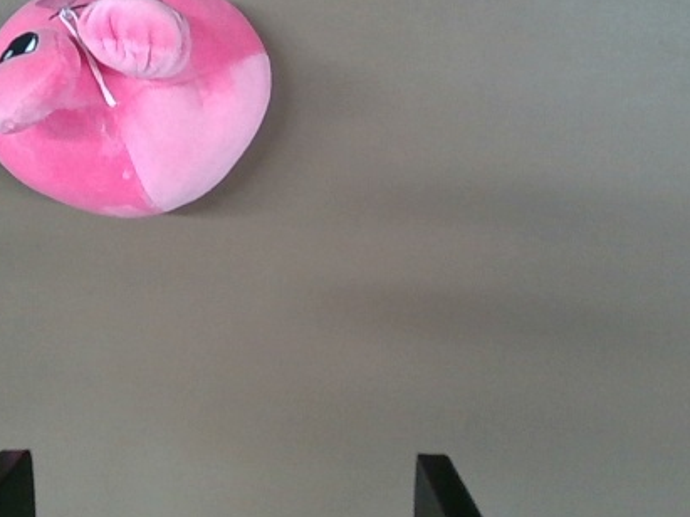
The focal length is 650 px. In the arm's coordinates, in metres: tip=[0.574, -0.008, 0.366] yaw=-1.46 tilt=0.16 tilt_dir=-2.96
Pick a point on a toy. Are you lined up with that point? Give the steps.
Toy: at (123, 89)
Going straight down, the gripper lands at: (250, 185)
Gap right in the image ≈ -0.064 m
Gap up in the image ≈ 0.083 m
Image right, in the arm's axes = (cos(yaw), sin(yaw)) = (cos(-1.46), sin(-1.46)) = (0.111, -0.994)
Image up, in the arm's axes = (-sin(yaw), cos(yaw)) = (0.994, 0.111)
Move = gap right × image right + gap up × image up = -0.064 × (0.111, -0.994) + 0.083 × (0.994, 0.111) = (0.075, 0.073) m
New position = tip + move = (0.574, -0.008) + (0.075, 0.073) = (0.649, 0.065) m
Distance to move = √(0.075² + 0.073²) = 0.105 m
Lined up (within 0.02 m)? 0.105 ≥ 0.02, so no
